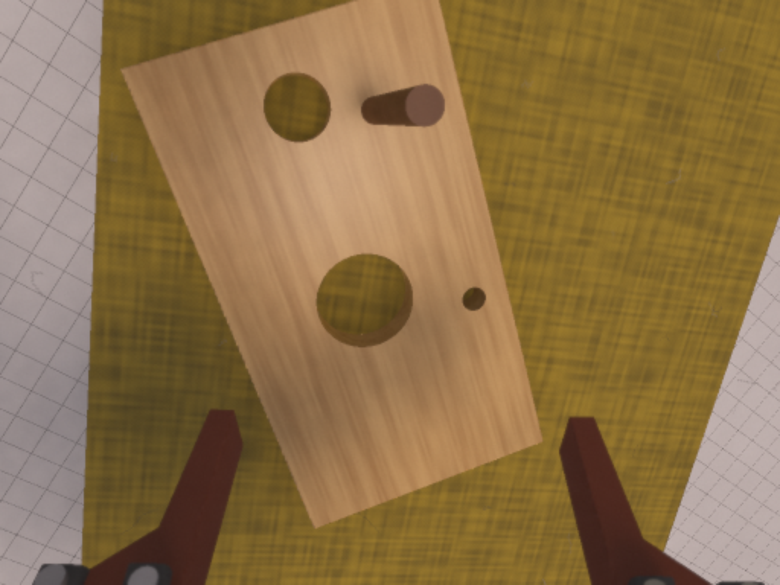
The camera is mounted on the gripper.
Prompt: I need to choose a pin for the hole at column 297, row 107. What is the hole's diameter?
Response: ~0.022 m

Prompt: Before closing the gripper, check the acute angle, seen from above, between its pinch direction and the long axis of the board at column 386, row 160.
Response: ~73 degrees

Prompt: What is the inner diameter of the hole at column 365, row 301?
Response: ~0.036 m

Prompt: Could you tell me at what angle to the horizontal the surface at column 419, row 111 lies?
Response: ~1 degree

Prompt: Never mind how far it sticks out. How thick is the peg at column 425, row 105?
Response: ~0.009 m

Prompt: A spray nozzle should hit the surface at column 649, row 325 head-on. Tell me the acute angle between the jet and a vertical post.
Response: ~0 degrees

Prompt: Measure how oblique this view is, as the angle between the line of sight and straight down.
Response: ~20 degrees

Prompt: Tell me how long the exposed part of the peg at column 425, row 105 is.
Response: ~0.069 m

